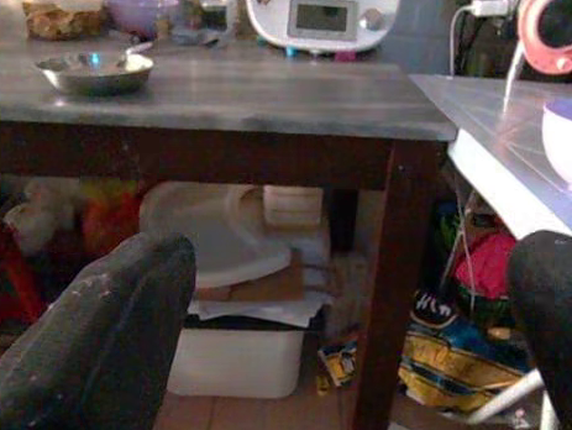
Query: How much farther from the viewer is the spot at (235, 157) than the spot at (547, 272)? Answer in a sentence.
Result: Depth difference is 51.4 cm.
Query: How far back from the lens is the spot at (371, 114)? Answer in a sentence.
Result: It's 58.6 cm away.
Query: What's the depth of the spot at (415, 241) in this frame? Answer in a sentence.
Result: The camera is 64.9 cm from the spot at (415, 241).
